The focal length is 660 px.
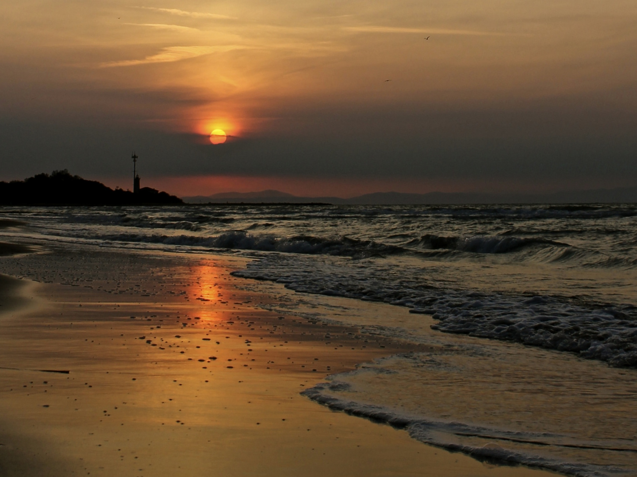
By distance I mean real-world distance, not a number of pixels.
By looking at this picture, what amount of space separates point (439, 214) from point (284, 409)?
155 feet

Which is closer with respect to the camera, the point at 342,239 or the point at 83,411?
the point at 83,411

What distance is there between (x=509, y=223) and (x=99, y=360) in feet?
105

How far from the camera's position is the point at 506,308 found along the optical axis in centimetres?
942

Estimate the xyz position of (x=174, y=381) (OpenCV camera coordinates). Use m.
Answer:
(-1.16, 1.15, 5.30)

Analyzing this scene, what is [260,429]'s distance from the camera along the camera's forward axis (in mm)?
4262

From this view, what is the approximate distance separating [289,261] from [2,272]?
7289mm

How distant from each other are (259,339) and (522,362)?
2729mm

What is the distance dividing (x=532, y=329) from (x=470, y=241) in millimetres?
15207

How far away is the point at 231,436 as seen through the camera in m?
4.09

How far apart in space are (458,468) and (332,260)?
14623mm

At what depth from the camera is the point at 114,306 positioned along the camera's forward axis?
29.8 feet

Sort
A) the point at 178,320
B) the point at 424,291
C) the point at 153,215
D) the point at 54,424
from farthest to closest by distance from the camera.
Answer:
1. the point at 153,215
2. the point at 424,291
3. the point at 178,320
4. the point at 54,424

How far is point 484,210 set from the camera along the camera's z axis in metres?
57.2

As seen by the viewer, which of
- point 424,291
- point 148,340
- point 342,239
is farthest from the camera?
point 342,239

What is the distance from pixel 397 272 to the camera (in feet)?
48.1

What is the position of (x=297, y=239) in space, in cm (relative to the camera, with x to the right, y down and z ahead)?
(-80, 3, 2460)

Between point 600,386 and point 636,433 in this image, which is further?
point 600,386

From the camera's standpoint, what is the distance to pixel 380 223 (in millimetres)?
37762

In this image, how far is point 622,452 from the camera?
413 centimetres

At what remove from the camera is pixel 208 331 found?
299 inches

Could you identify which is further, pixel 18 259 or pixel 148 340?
pixel 18 259

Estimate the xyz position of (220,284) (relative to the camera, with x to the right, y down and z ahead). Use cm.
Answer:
(-186, 86, 1242)
